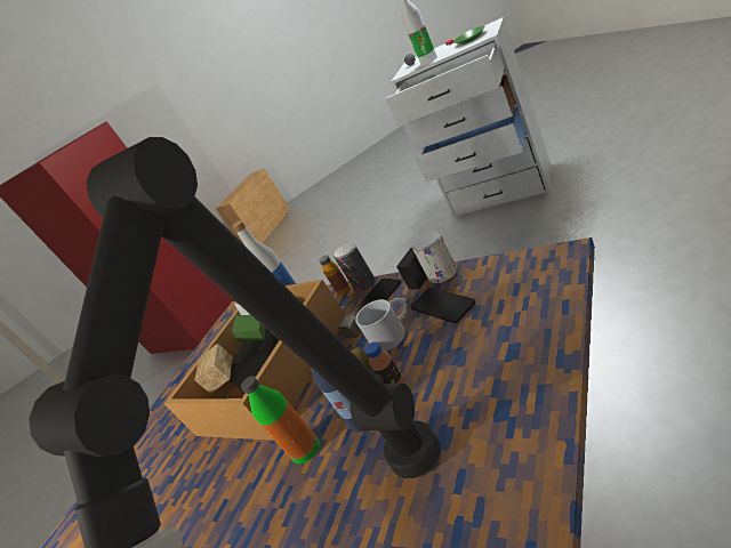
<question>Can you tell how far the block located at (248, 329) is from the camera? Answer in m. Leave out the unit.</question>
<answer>1.204</answer>
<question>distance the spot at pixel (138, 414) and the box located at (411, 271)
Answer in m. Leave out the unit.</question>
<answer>0.825</answer>
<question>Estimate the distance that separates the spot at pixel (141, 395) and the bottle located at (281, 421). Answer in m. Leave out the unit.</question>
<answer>0.466</answer>
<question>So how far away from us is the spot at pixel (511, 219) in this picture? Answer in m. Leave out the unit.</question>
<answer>2.584</answer>
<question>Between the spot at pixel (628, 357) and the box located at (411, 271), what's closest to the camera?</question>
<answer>box located at (411, 271)</answer>
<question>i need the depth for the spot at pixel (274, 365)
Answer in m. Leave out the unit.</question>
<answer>1.079</answer>
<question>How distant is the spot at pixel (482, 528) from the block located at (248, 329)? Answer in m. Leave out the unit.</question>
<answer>0.704</answer>
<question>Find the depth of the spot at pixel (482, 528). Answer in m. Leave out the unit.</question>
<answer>0.703</answer>
